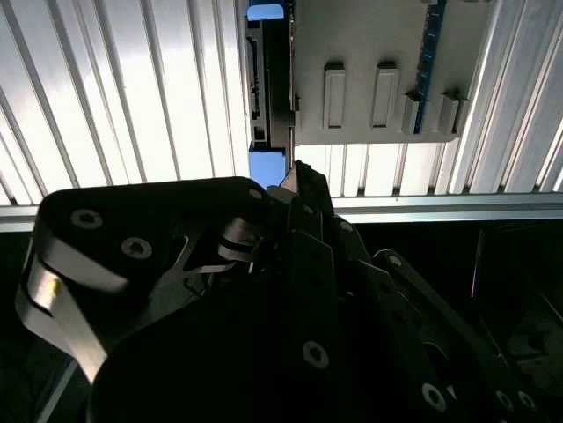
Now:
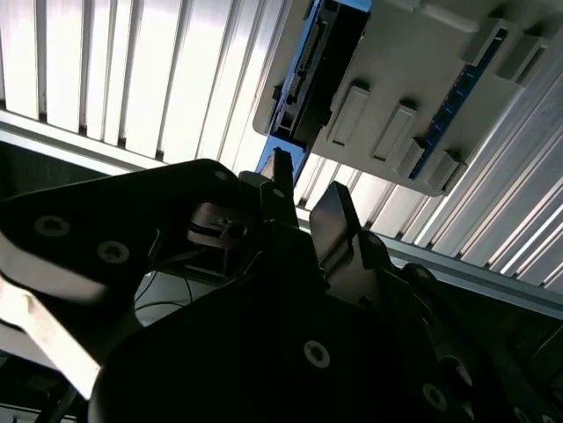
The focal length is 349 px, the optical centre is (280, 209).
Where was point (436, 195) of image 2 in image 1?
[451, 139]
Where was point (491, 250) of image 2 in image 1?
[534, 172]
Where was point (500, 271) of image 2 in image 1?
[553, 189]
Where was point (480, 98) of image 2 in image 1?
[457, 29]
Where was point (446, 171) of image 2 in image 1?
[449, 113]
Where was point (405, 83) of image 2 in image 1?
[376, 46]
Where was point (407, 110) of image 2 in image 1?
[387, 71]
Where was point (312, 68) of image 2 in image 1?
[261, 81]
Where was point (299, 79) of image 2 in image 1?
[254, 95]
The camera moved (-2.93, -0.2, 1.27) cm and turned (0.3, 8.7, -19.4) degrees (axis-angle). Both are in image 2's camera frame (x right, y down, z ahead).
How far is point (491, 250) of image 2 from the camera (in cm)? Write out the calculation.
Match in image 1: (534, 172)
Lens distortion: small
Corrected for the turn = (534, 172) rotated by (-0.3, -8.7, 19.4) degrees = (459, 247)
Shift in x = 459 − 491 = -32 px
Pixels from centre = 459 − 280 = 179 px
Depth = (focal length × move right − pixels from centre × move ahead) ÷ shift = (349 × (-2.93) − 179 × 1.27) ÷ (-32) = (-1022.57 − 227.33) ÷ (-32) = -1249.9 ÷ (-32) = 39.1 cm
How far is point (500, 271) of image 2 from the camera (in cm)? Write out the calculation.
Match in image 1: (553, 189)
Lens distortion: small
Corrected for the turn = (553, 189) rotated by (-0.3, -8.7, 19.4) degrees = (469, 267)
Shift in x = 469 − 500 = -31 px
Pixels from centre = 469 − 280 = 189 px
Depth = (focal length × move right − pixels from centre × move ahead) ÷ shift = (349 × (-2.93) − 189 × 1.27) ÷ (-31) = (-1022.57 − 240.03) ÷ (-31) = -1262.6 ÷ (-31) = 40.7 cm
